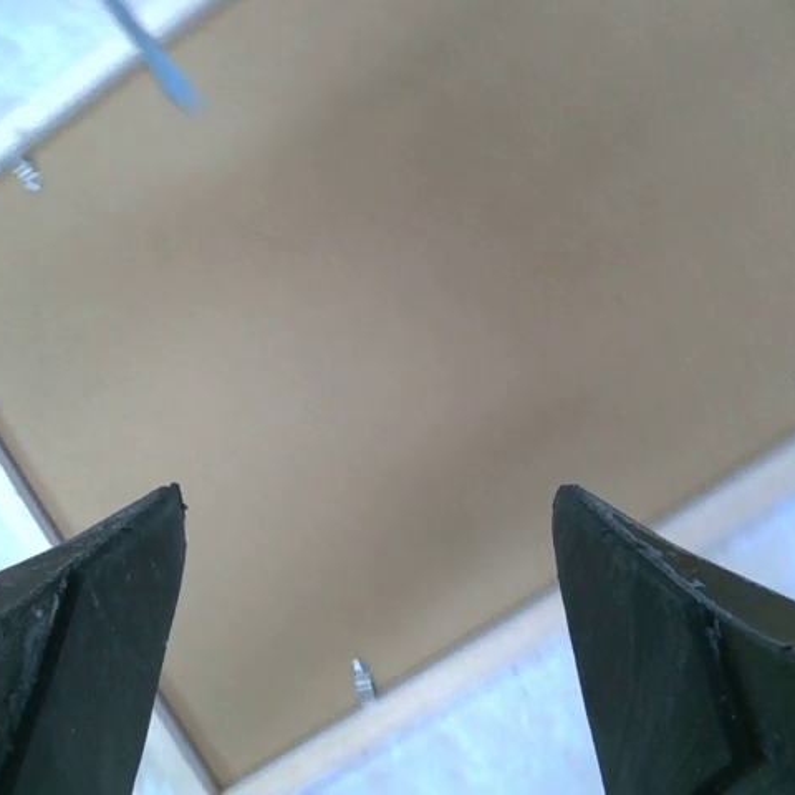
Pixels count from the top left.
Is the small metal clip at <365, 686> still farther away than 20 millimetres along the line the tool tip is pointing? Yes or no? Yes
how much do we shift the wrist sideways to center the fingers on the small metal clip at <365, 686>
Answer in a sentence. The arm's lateral step to align the jaws with the small metal clip at <365, 686> is 6 millimetres left.
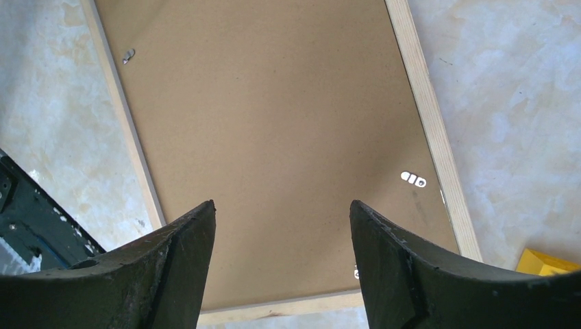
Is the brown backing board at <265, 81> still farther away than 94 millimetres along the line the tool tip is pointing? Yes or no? Yes
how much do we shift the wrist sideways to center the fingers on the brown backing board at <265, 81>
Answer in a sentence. The arm's lateral step to align the jaws with the brown backing board at <265, 81> is 22 millimetres left.
